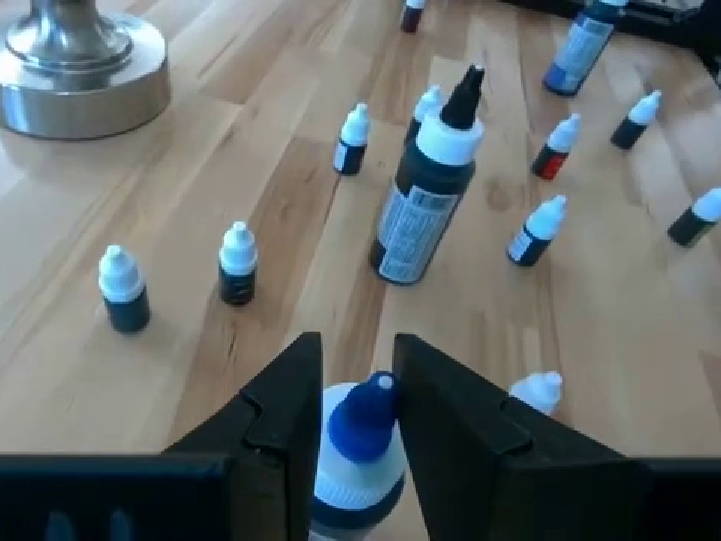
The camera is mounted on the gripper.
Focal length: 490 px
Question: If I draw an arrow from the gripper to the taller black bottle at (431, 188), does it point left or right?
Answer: Right

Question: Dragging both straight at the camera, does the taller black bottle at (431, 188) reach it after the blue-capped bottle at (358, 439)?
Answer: Yes

